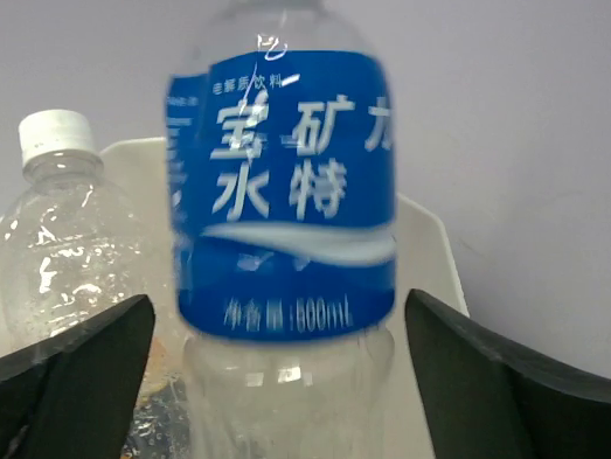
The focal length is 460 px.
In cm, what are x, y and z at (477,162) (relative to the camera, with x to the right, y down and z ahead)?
(13.4, -5.2, 36.6)

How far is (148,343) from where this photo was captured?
0.141 meters

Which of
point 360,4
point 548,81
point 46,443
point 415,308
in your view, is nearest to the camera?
point 46,443

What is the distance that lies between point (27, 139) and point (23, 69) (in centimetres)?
24.3

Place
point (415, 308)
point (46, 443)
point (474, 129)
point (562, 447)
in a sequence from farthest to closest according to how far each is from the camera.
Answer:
point (474, 129)
point (415, 308)
point (46, 443)
point (562, 447)

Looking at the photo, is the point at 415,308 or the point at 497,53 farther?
the point at 497,53

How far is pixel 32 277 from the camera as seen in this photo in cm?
19.0

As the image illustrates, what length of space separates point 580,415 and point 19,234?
0.209 meters

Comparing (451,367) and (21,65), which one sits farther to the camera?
(21,65)

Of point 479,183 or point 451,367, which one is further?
point 479,183

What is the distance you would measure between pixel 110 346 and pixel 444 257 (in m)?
0.123

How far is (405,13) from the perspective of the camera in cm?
36.1

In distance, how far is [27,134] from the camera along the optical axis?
0.190 m

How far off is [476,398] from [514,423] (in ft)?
0.052

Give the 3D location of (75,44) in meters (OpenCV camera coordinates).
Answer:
(-0.195, -0.156, 0.388)

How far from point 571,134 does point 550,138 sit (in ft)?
0.048

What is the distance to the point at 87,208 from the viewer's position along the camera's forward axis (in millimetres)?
206

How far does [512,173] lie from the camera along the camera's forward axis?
33.7 cm

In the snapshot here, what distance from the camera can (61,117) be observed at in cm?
19.6

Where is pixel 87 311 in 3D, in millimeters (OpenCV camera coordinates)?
(-91, 34, 187)

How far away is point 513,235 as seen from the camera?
365 millimetres

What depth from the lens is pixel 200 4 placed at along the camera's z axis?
420mm

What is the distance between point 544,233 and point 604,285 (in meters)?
0.051
